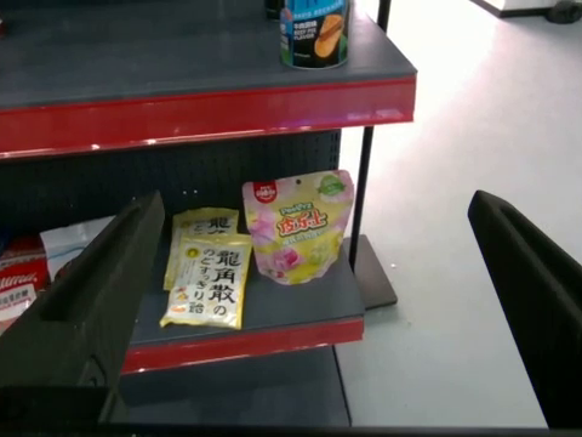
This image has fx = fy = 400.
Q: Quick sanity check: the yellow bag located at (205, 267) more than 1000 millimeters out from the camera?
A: no
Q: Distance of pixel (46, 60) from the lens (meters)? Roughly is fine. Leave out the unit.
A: 0.41
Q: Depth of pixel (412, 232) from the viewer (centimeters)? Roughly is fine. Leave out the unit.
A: 150
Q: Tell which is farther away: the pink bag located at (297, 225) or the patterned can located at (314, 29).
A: pink bag
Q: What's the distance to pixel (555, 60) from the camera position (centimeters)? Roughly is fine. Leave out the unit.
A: 241
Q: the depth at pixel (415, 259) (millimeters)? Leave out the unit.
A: 1413
